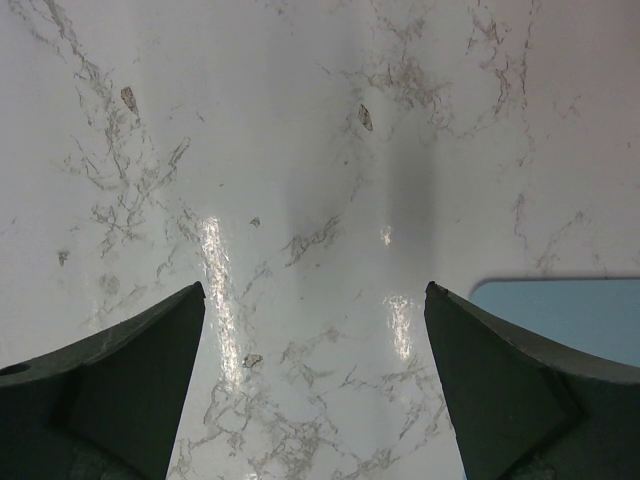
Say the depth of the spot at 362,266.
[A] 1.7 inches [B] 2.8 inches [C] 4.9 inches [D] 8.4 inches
D
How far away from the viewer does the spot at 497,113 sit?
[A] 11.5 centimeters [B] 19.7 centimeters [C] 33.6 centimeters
B
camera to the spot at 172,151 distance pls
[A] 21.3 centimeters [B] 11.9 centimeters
A
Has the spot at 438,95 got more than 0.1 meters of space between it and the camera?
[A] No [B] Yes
B
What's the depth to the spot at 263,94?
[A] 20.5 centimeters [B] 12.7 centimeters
A
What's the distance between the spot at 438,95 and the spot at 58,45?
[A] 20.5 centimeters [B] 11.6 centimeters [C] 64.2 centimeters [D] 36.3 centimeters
A
